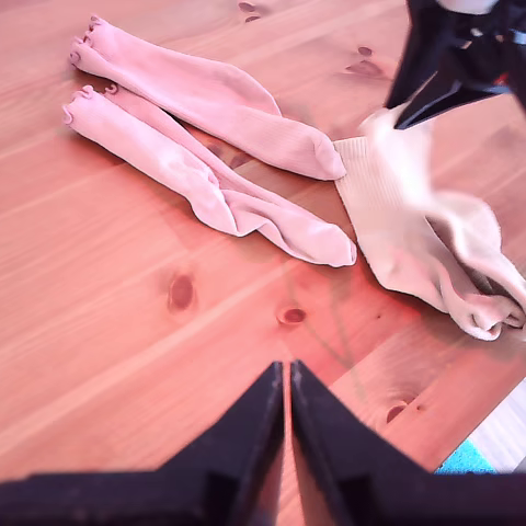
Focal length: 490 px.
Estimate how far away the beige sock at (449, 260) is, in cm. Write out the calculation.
True size ≈ 19.3 cm
Edge pixels: (355, 138), (501, 328)
Size in the image = √((501 − 355)² + (328 − 138)²) = 240 px
Distance = focal length × true size / size in the image = 490 × 19.3 / 240 = 39.4 cm
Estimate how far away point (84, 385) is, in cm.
31.3
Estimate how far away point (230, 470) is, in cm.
7.9
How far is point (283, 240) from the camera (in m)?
0.379
